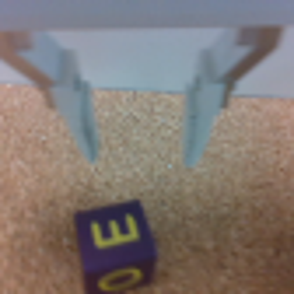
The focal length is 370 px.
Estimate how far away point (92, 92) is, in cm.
31.2
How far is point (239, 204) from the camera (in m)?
0.243
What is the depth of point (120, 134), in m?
0.281
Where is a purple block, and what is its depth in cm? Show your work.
Pixel: (117, 253)
Opposite edges: (83, 255), (151, 241)
Size in the image = √((151 − 83)² + (255 − 241)²) = 69 px
Real size ≈ 3.3 cm
Depth = focal length × real size / size in the image = 370 × 3.3 / 69 = 17.7 cm
